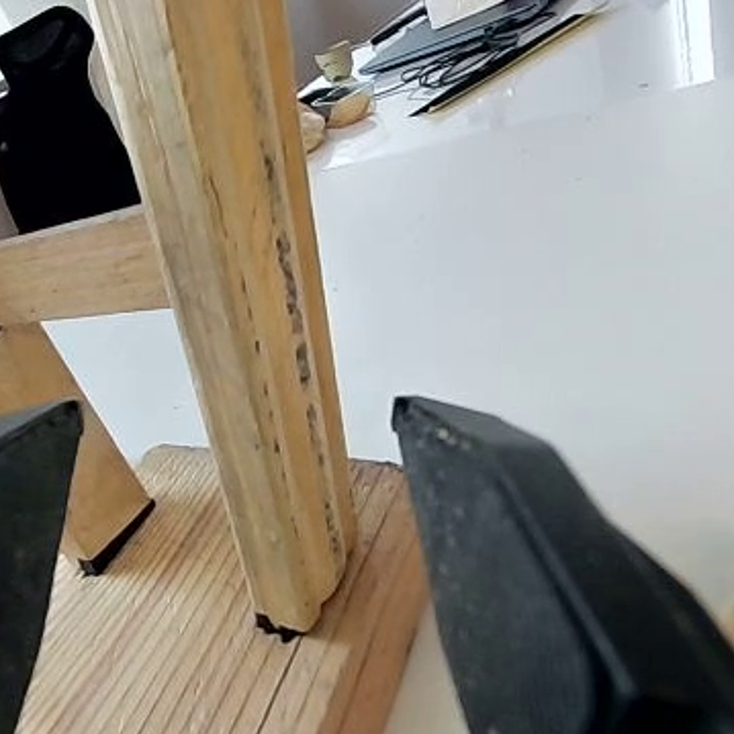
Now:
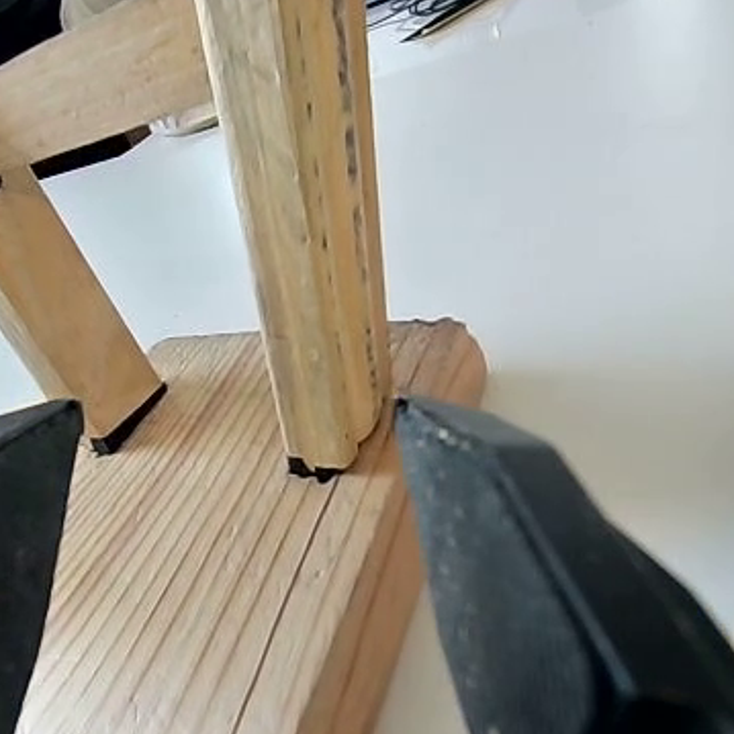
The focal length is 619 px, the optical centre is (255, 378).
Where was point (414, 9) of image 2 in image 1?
[424, 80]
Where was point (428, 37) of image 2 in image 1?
[435, 114]
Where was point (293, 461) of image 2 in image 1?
[259, 616]
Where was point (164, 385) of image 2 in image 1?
[152, 502]
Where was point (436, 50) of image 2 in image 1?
[443, 127]
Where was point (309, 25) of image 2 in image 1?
[259, 277]
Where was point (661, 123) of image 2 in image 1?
[644, 247]
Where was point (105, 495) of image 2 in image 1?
[86, 624]
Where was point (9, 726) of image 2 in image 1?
on the gripper
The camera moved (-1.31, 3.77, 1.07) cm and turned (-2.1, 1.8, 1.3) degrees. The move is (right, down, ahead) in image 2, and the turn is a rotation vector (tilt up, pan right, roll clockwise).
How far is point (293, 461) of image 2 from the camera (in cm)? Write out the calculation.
Match in image 1: (259, 616)
Lens distortion: small
Corrected for the turn = (259, 616) rotated by (2.1, -1.8, -1.3) degrees = (245, 590)
Shift in y = 590 − 461 = 129 px
Pixels from centre = 590 − 378 = 212 px
Depth = (focal length × move down − pixels from centre × move ahead) ÷ shift = (619 × 3.77 − 212 × 1.07) ÷ 129 = (2333.63 − 226.84) ÷ 129 = 2106.79 ÷ 129 = 16.3 cm
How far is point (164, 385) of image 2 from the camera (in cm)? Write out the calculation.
Match in image 1: (152, 502)
Lens distortion: small
Corrected for the turn = (152, 502) rotated by (2.1, -1.8, -1.3) degrees = (135, 482)
Shift in y = 482 − 385 = 97 px
Pixels from centre = 482 − 378 = 104 px
Depth = (focal length × move down − pixels from centre × move ahead) ÷ shift = (619 × 3.77 − 104 × 1.07) ÷ 97 = (2333.63 − 111.28) ÷ 97 = 2222.35 ÷ 97 = 22.9 cm
